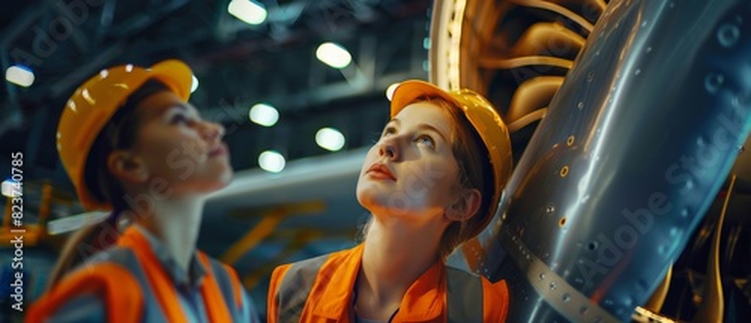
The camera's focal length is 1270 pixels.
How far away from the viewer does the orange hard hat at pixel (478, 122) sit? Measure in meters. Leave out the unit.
2.22

